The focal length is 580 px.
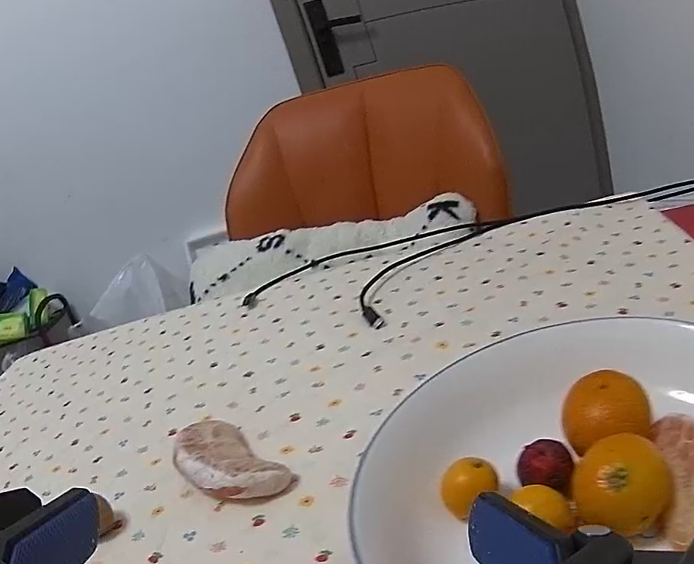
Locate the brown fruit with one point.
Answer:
(108,517)

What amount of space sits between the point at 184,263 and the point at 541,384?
1.707 m

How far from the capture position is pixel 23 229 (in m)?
1.803

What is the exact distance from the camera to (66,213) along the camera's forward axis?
70.21 inches

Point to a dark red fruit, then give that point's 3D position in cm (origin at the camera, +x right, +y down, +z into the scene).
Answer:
(544, 462), at (8.1, 7.0, 21.6)

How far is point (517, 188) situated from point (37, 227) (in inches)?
63.04

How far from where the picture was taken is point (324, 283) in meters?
0.542

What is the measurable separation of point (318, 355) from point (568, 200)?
1.570 metres

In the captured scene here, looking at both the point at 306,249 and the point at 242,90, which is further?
the point at 242,90

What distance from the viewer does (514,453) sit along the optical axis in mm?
250

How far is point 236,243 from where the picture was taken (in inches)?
36.32

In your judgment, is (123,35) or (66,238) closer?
(123,35)

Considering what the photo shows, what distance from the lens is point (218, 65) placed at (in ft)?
5.346

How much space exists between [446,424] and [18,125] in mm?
1905

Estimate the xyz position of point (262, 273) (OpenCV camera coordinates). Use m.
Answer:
(-0.125, -0.014, 0.859)

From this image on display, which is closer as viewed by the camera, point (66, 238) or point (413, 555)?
point (413, 555)

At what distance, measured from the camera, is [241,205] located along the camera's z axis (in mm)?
951

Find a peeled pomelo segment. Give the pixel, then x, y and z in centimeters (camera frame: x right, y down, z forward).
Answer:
[231,462], at (-6.0, 9.4, 28.7)

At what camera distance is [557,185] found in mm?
1747

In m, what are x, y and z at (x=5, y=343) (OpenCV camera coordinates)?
(-1.151, 0.183, 1.704)
